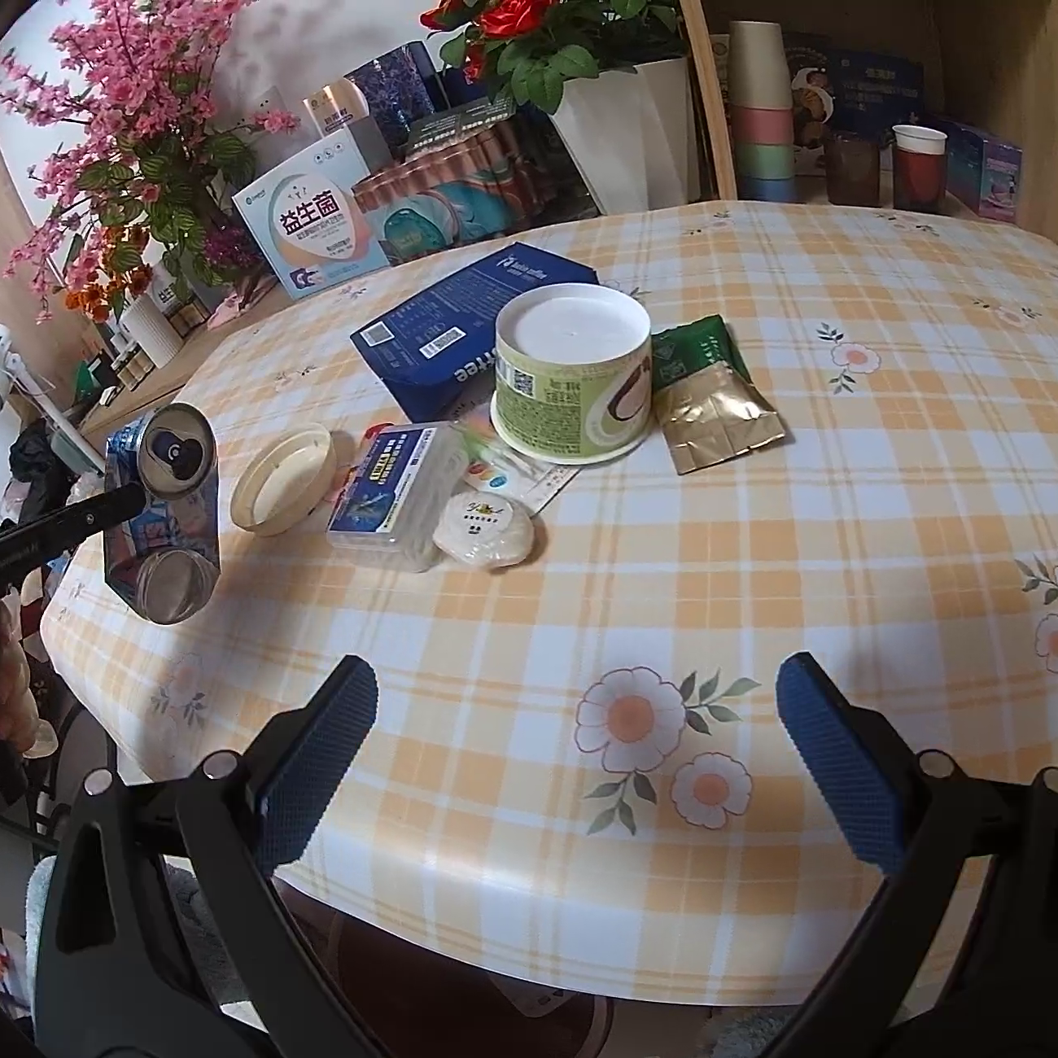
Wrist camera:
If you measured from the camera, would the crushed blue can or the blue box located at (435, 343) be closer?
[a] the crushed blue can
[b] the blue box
a
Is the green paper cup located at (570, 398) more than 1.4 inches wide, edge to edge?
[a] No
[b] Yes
b
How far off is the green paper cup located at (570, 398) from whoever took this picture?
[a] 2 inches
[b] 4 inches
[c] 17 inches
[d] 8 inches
d
